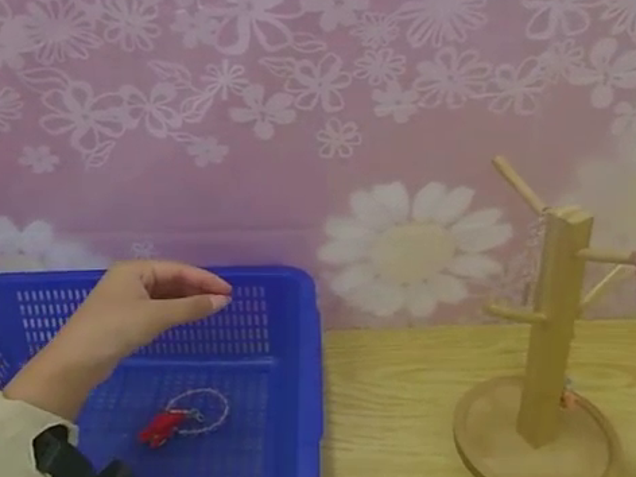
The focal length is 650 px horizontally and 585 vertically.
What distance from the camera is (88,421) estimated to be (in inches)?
24.06

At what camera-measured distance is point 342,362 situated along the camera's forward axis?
2.251 ft

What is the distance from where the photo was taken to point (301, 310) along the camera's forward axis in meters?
0.59

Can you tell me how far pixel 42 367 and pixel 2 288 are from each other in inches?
11.76

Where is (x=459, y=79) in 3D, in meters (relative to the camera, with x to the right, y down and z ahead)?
(0.114, -0.142, 0.517)

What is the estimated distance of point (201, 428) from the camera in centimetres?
60.3

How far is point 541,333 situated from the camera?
506mm

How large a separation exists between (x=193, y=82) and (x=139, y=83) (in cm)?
4.5

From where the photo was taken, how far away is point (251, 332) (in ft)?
2.15

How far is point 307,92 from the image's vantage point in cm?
51.1

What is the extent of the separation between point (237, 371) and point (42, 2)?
0.42 metres

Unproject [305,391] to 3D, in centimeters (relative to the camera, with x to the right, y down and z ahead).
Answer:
(-1.1, 12.5, 51.6)

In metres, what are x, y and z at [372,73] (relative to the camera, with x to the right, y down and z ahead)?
(0.044, -0.146, 0.507)

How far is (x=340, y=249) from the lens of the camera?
0.63 meters

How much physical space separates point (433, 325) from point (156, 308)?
370 millimetres

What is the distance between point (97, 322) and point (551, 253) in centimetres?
30.0

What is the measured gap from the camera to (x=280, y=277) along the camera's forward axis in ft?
1.93
